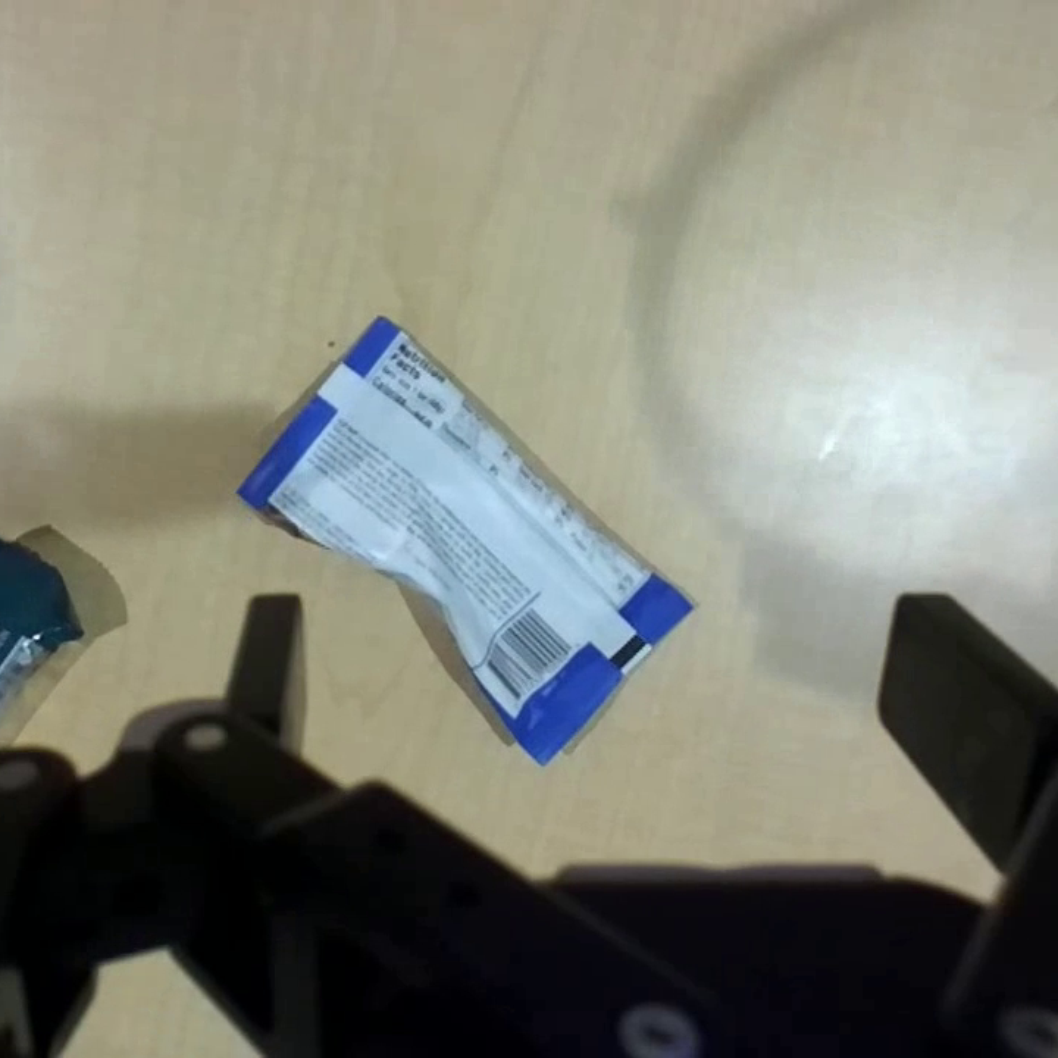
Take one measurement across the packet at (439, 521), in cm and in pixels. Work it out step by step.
Actual size ≈ 13.8 cm
Endpoints: (302, 396), (619, 684)
Apparent size = √((619 - 302)² + (684 - 396)²) = 428 px
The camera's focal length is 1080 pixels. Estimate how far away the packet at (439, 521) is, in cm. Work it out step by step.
Distance from the camera = focal length × actual size / apparent size = 1080 × 13.8 / 428 = 34.8 cm
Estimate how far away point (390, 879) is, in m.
0.09
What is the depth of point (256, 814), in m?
0.10
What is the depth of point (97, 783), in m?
0.12
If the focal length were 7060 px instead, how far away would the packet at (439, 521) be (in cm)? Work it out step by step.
Distance from the camera = focal length × actual size / apparent size = 7060 × 13.8 / 428 = 227.6 cm
